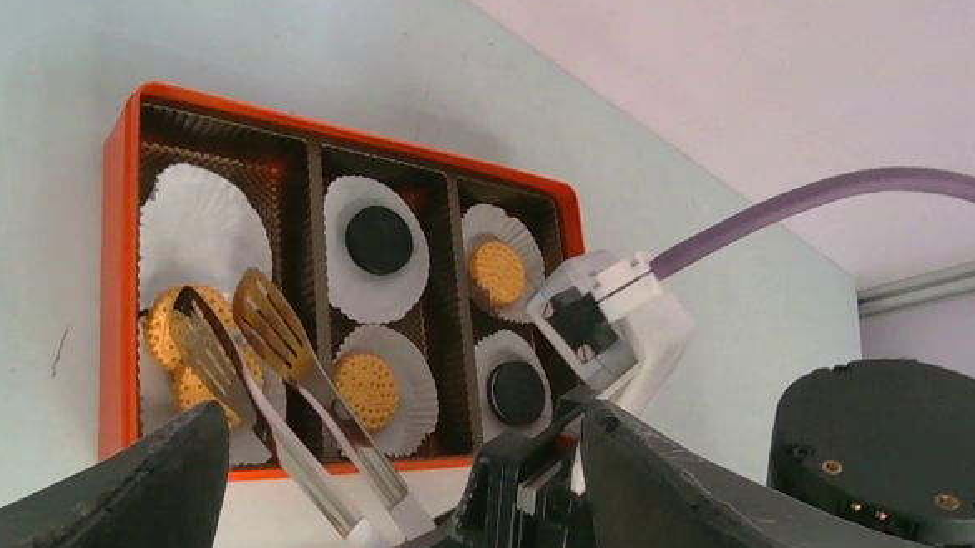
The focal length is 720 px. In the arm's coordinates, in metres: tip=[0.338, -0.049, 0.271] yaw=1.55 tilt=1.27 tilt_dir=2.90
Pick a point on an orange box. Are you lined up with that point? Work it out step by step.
Orange box: pixel (208, 118)
Where the gripper would land, going straight down: (112, 501)
Offset right in the picture ~ 0.018 m
Offset up in the picture ~ 0.203 m
Picture right, in the arm's axes = (cos(yaw), sin(yaw)) = (cos(1.55), sin(1.55)) = (0.021, 1.000)
Picture up, in the arm's axes = (-sin(yaw), cos(yaw)) = (-1.000, 0.021)
Move = offset right * picture right + offset up * picture up = 0.018 * (0.021, 1.000) + 0.203 * (-1.000, 0.021) = (-0.203, 0.022) m
Goal = tip + move = (0.338, -0.049) + (-0.203, 0.022) = (0.135, -0.027) m
Length of the move = sqrt((-0.203)**2 + 0.022**2) = 0.204 m
Lined up (within 0.02 m)? 0.204 >= 0.02, so no
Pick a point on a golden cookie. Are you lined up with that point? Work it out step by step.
Golden cookie: pixel (364, 381)
Where the gripper would land, going straight down: (112, 501)
Offset right in the picture ~ 0.135 m
Offset up in the picture ~ 0.077 m
Picture right, in the arm's axes = (cos(yaw), sin(yaw)) = (cos(1.55), sin(1.55)) = (0.021, 1.000)
Picture up, in the arm's axes = (-sin(yaw), cos(yaw)) = (-1.000, 0.021)
Move = offset right * picture right + offset up * picture up = 0.135 * (0.021, 1.000) + 0.077 * (-1.000, 0.021) = (-0.074, 0.137) m
Goal = tip + move = (0.338, -0.049) + (-0.074, 0.137) = (0.264, 0.088) m
Length of the move = sqrt((-0.074)**2 + 0.137**2) = 0.156 m
Lined up (within 0.02 m)? 0.156 >= 0.02, so no
